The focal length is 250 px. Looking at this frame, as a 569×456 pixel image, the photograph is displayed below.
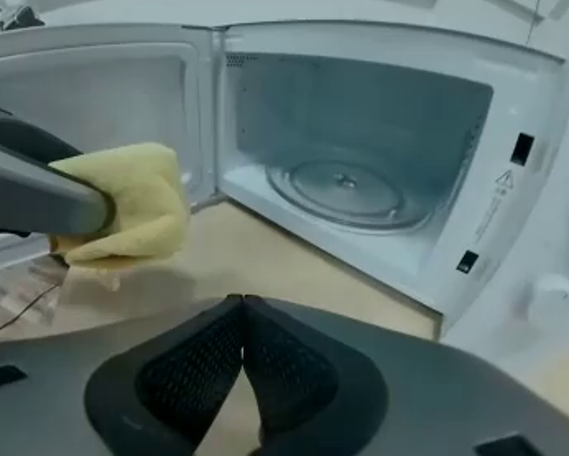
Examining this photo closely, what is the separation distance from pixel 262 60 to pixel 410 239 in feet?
1.001

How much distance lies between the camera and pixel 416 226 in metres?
0.299

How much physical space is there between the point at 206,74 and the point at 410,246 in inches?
12.19

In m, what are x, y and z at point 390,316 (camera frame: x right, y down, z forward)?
(0.111, 0.094, 0.258)

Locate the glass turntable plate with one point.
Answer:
(352,188)

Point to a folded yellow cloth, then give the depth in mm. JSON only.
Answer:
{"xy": [124, 203], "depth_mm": 110}

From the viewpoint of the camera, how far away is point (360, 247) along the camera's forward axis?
0.870 feet

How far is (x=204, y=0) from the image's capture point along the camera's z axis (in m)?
0.775

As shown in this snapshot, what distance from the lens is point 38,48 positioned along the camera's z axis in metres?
0.111

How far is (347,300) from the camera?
27.3cm

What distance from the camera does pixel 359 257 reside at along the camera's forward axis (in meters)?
0.271

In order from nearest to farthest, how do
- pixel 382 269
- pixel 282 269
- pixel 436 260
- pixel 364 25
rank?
pixel 364 25 → pixel 436 260 → pixel 382 269 → pixel 282 269

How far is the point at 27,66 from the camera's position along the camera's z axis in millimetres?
114

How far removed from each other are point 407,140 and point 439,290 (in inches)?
11.81

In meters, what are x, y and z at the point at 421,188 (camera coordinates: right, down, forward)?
(0.226, -0.057, 0.387)

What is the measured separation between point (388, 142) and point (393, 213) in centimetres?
19.3

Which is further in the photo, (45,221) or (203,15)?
(203,15)

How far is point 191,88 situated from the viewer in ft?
0.810
